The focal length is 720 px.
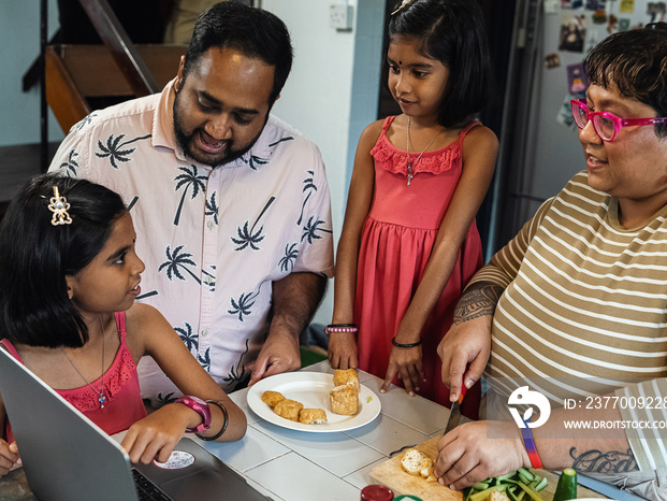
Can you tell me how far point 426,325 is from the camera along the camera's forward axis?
194cm

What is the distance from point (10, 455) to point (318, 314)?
102 inches

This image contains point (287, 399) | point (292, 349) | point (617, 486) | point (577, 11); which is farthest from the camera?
point (577, 11)

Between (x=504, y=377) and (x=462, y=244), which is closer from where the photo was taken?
(x=504, y=377)

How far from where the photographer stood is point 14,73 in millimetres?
4726

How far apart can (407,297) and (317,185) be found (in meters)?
0.38

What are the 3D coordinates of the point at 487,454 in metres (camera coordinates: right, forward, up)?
(0.24, 1.15, -0.32)

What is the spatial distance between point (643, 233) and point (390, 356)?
2.36ft

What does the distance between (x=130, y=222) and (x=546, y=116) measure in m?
3.22

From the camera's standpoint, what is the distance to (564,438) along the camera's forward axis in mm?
1180

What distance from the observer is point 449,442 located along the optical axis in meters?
1.19

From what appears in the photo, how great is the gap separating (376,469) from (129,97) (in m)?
2.52

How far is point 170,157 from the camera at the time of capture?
1.75m

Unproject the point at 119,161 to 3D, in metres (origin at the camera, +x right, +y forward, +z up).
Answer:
(-0.52, 1.74, 0.22)

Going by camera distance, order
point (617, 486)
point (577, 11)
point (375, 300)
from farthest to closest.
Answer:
1. point (577, 11)
2. point (375, 300)
3. point (617, 486)

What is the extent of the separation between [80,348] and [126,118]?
0.62m

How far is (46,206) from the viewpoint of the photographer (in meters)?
1.34

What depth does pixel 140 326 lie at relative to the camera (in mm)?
1531

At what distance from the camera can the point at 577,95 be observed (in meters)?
3.95

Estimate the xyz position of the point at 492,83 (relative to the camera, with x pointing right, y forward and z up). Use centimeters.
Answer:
(42, 189, 44)

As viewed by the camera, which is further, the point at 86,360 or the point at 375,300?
the point at 375,300

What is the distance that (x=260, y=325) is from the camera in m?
1.87

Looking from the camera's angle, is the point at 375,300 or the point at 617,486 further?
the point at 375,300
